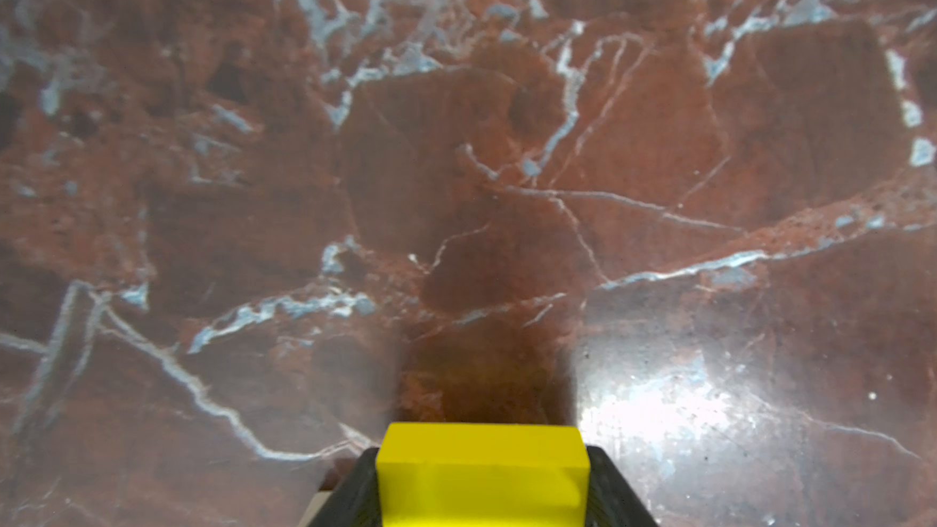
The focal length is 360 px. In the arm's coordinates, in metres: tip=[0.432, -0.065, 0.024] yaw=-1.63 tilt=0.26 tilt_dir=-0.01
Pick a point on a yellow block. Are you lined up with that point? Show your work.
Yellow block: at (481, 493)
Going straight down, the gripper lands at: (484, 466)
Error right in the picture ≈ 0.000 m
Error up in the picture ≈ 0.002 m
Picture right, in the arm's axes = (cos(yaw), sin(yaw)) = (cos(-1.63), sin(-1.63)) = (-0.059, -0.998)
Picture up, in the arm's axes = (-sin(yaw), cos(yaw)) = (0.998, -0.059)
Move = error right × picture right + error up × picture up = 0.000 × (-0.059, -0.998) + 0.002 × (0.998, -0.059) = (0.002, 0.000) m
Target = tip + move = (0.432, -0.065) + (0.002, 0.000) = (0.434, -0.065) m
Length of the move = √(0.002² + 0.000²) = 0.002 m
Lined up (within 0.02 m)? 0.002 < 0.02, so yes
